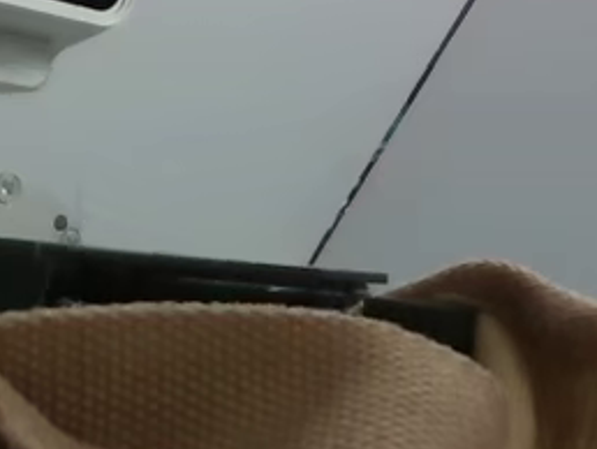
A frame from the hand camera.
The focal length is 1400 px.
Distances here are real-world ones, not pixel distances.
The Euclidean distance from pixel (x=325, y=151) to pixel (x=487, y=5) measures 0.145 metres.
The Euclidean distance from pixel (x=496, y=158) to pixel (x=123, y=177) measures 0.241 metres.
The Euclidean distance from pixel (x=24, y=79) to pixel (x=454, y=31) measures 0.662 metres.
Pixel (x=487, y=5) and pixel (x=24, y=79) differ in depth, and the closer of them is pixel (x=24, y=79).
